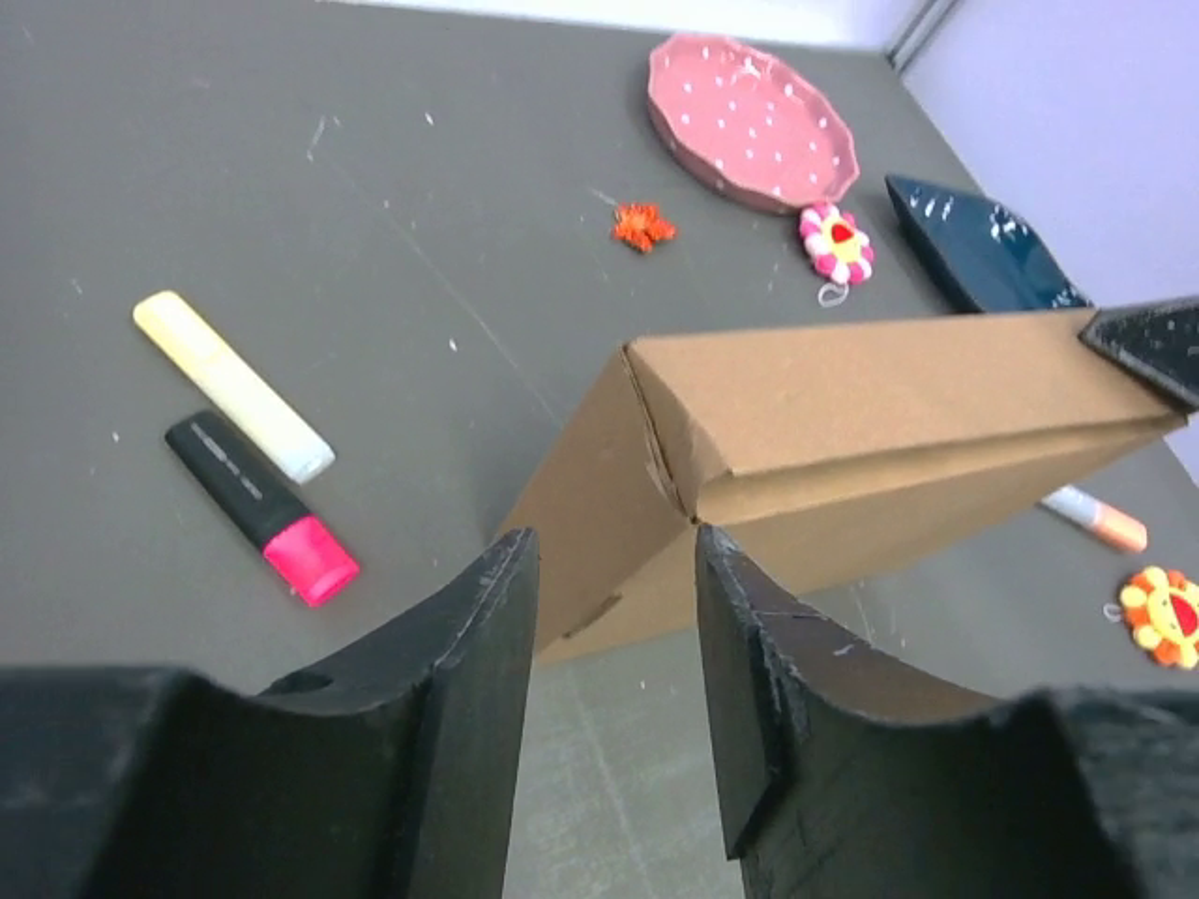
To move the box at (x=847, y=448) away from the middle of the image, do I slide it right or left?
Right
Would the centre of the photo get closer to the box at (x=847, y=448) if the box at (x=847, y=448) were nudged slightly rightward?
No
